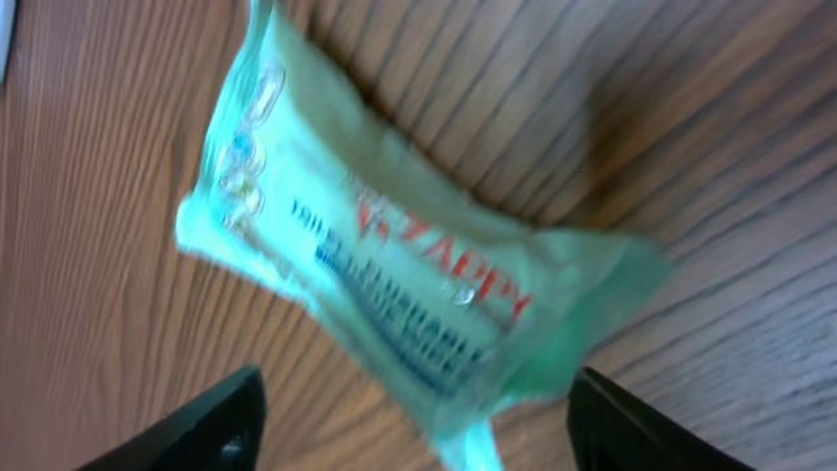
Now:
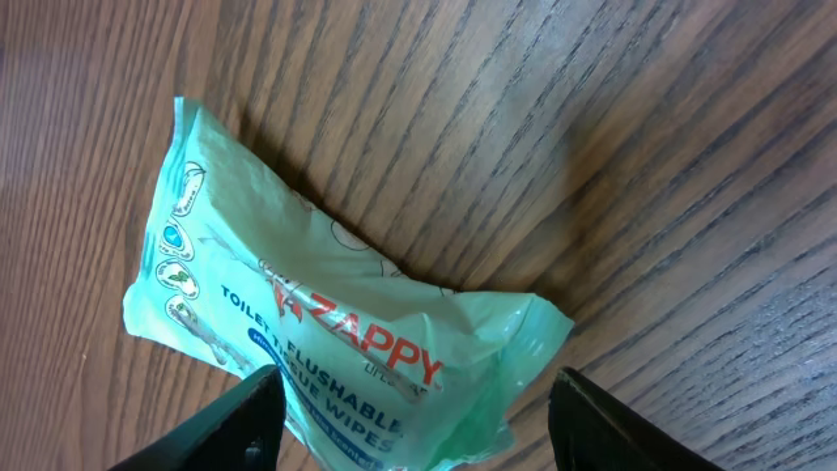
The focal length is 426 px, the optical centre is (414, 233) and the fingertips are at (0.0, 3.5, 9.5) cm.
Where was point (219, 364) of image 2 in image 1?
[278, 281]
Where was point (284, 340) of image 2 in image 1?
[362, 260]
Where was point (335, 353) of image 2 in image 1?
[420, 278]
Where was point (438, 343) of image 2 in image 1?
[531, 277]
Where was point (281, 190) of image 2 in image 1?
[358, 104]
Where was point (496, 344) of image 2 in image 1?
[584, 285]
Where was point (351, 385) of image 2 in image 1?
[435, 311]
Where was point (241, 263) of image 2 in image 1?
[321, 177]
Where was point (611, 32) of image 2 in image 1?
out of view
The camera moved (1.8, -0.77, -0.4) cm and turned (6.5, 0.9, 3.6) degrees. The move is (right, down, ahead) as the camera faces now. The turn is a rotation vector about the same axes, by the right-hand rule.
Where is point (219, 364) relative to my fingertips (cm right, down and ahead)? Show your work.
Match in image 1: (278, 281)
Lens distortion: small
Corrected for the turn = (278, 281) rotated by (-6.5, -0.9, -3.6) degrees = (273, 340)
Parallax in x = 273 - 219 = 54 px
Pixels from centre = 273 - 414 = -141 px
Depth = (focal length * move right - pixels from centre * move ahead) / parallax = (426 * 1.8 - (-141) * (-0.4)) / 54 = (766.8 - 56.4) / 54 = 710.4 / 54 = 13.2 cm
Right of the camera = (x - centre x) * depth / focal length = (219 - 414) * 13.2 / 426 = -6.0 cm
Down from the camera = (y - centre y) * depth / focal length = (364 - 233) * 13.2 / 426 = 4.1 cm
From the fingertips = (right, down, depth) - fingertips = (-6.0, 4.1, 13.2) - (0.0, 3.5, 9.5) = (-6.0, 0.6, 3.7) cm
Between the fingers? no
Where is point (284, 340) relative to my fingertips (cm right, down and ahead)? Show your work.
Match in image 1: (362, 260)
Lens distortion: small
Corrected for the turn = (362, 260) rotated by (-6.5, -0.9, -3.6) degrees = (358, 313)
Parallax in x = 358 - 284 = 74 px
Pixels from centre = 358 - 414 = -56 px
Depth = (focal length * move right - pixels from centre * move ahead) / parallax = (426 * 1.8 - (-56) * (-0.4)) / 74 = (766.8 - 22.4) / 74 = 744.4 / 74 = 10.1 cm
Right of the camera = (x - centre x) * depth / focal length = (284 - 414) * 10.1 / 426 = -3.1 cm
Down from the camera = (y - centre y) * depth / focal length = (340 - 233) * 10.1 / 426 = 2.5 cm
From the fingertips = (right, down, depth) - fingertips = (-3.1, 2.5, 10.1) - (0.0, 3.5, 9.5) = (-3.1, -1.0, 0.6) cm
Between the fingers? maybe
